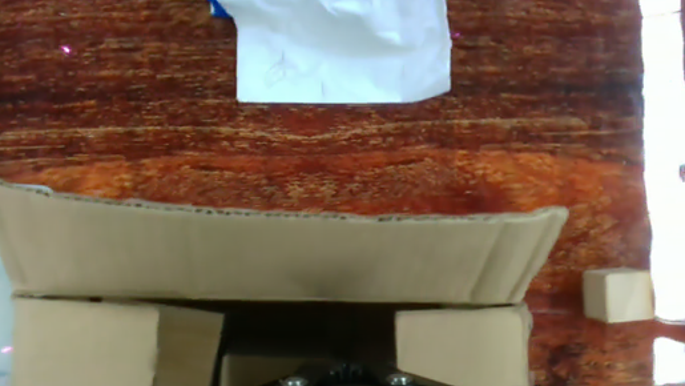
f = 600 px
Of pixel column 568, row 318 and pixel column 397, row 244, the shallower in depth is pixel column 397, row 244.
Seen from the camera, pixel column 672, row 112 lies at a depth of 42 cm.
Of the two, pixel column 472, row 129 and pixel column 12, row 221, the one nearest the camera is pixel column 12, row 221.
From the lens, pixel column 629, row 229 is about 41 cm away.
